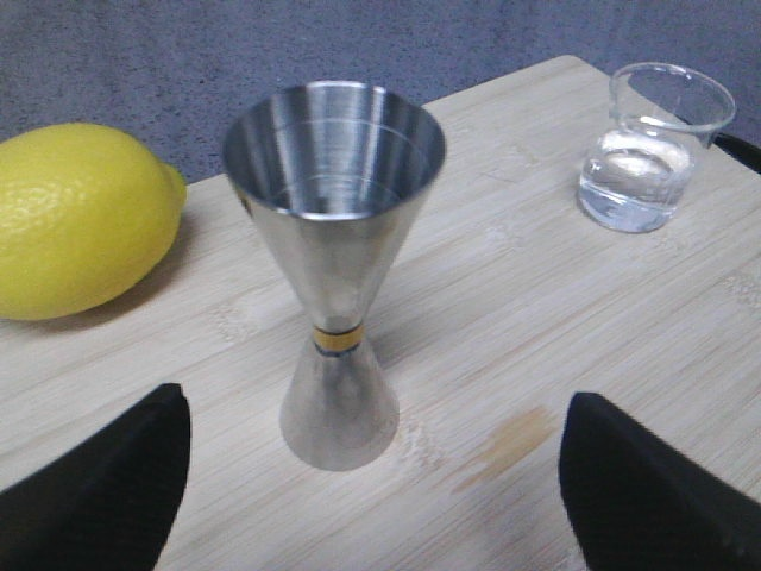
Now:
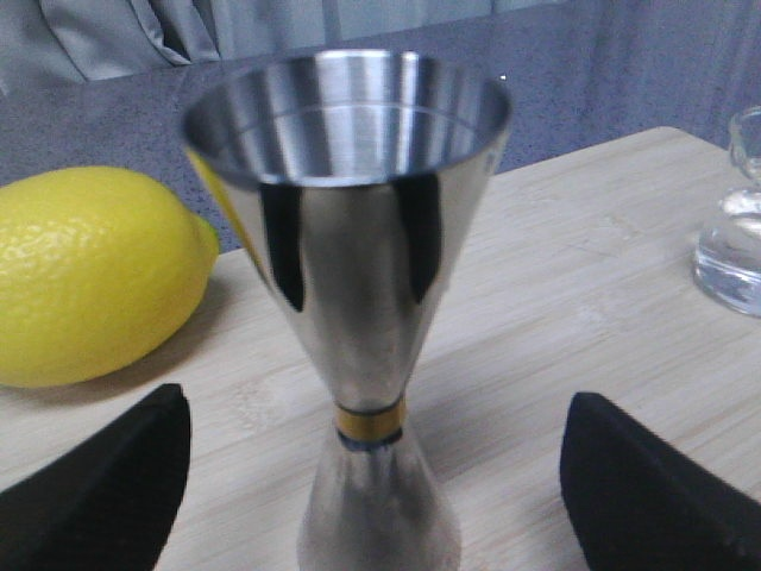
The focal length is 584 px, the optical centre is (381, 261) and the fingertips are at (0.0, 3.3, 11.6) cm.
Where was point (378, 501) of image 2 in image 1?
[343, 388]
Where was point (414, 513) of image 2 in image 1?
[368, 394]
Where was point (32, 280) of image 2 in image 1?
[42, 235]
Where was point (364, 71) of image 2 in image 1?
[344, 97]
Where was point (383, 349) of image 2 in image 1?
[351, 296]
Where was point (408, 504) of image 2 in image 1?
[364, 389]
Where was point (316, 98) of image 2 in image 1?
[307, 114]
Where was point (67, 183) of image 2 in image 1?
[60, 146]
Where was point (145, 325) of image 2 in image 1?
[135, 264]
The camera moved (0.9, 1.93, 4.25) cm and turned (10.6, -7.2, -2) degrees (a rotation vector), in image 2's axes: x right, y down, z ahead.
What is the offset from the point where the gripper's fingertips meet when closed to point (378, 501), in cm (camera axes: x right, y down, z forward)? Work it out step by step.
Same point in image 1: (343, 388)
Lens distortion: small
Corrected for the turn = (343, 388) rotated by (-10.6, 7.2, 2) degrees = (410, 507)
Shift in x = 410 - 378 = 32 px
Pixels from centre = 410 - 381 = 29 px
Depth = (focal length * move right - pixels from centre * move ahead) / shift = (584 * 0.9 - 29 * 4.25) / 32 = (525.6 - 123.25) / 32 = 402.35 / 32 = 12.6 cm
Right of the camera = (x - centre x) * depth / focal length = (378 - 381) * 12.6 / 584 = -0.1 cm
Down from the camera = (y - centre y) * depth / focal length = (501 - 261) * 12.6 / 584 = 5.2 cm
From the fingertips = (right, down, depth) - fingertips = (-0.1, 5.2, 12.6) - (0.0, 3.3, 11.6) = (-0.1, 1.9, 1.0) cm
Between the fingers? no
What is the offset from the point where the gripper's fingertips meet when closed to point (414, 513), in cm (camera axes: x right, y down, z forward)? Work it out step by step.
Same point in image 1: (368, 394)
Lens distortion: small, but the shift is too small to rely on once the turn is undone
Depth: about 13.0 cm
Right of the camera = (x - centre x) * depth / focal length = (414 - 381) * 13.0 / 584 = 0.7 cm
Down from the camera = (y - centre y) * depth / focal length = (513 - 261) * 13.0 / 584 = 5.6 cm
From the fingertips = (right, down, depth) - fingertips = (0.7, 5.6, 13.0) - (0.0, 3.3, 11.6) = (0.7, 2.3, 1.4) cm
Between the fingers? no
